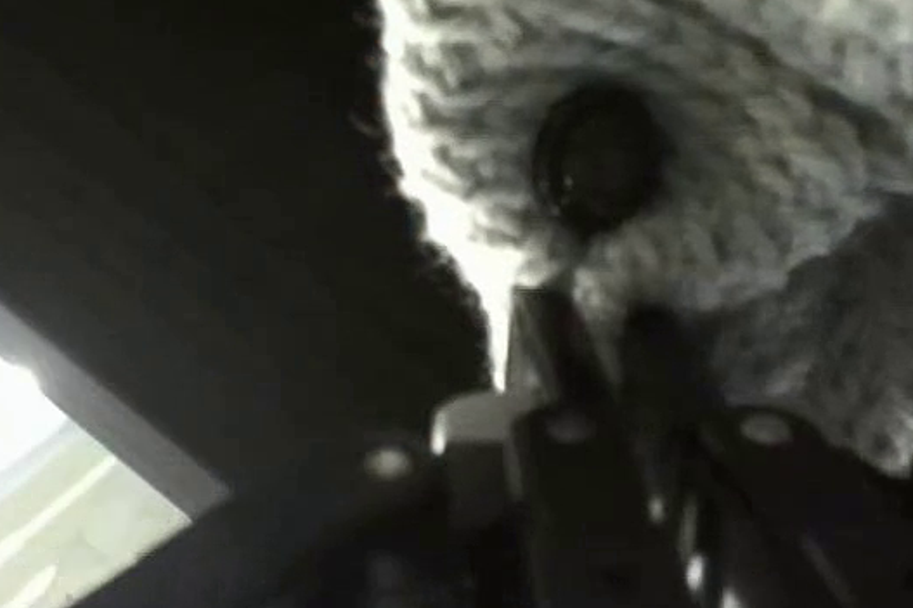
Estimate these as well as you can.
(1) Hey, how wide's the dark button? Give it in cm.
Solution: 1.6 centimeters.
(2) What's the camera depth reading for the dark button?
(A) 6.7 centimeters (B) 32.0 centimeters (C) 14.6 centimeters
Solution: (C)
